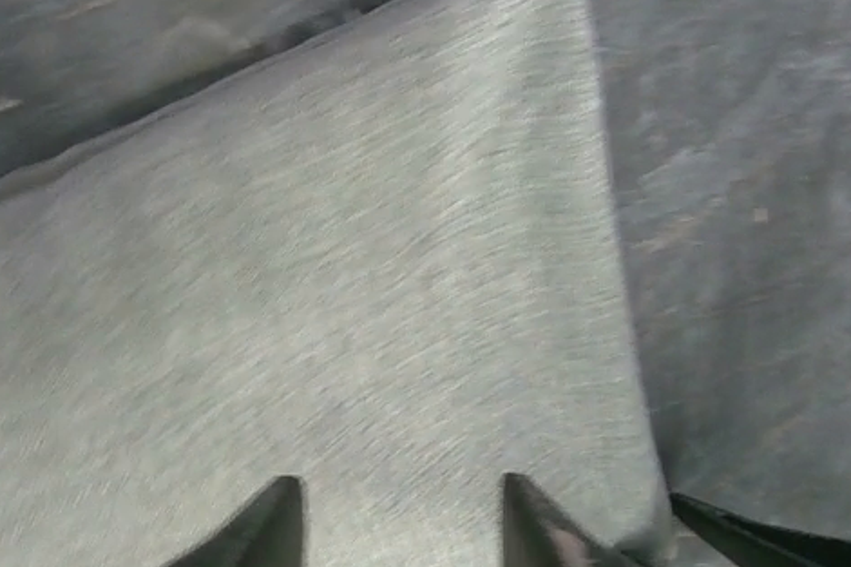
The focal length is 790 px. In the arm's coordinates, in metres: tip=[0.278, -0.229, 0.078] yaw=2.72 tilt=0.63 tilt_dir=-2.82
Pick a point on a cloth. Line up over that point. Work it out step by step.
Cloth: at (292, 288)
Where the gripper would land: (275, 357)
Gap right in the picture ≈ 0.005 m
Gap up in the picture ≈ 0.018 m
Picture right, in the arm's axes = (cos(yaw), sin(yaw)) = (cos(2.72), sin(2.72)) = (-0.912, 0.409)
Picture up, in the arm's axes = (-sin(yaw), cos(yaw)) = (-0.409, -0.912)
Move = gap right × picture right + gap up × picture up = 0.005 × (-0.912, 0.409) + 0.018 × (-0.409, -0.912) = (-0.012, -0.014) m
Goal = tip + move = (0.278, -0.229) + (-0.012, -0.014) = (0.266, -0.243) m
Distance to move = √((-0.012)² + (-0.014)²) = 0.018 m
Lined up before the move (within 0.02 m)? 0.018 < 0.02, so yes
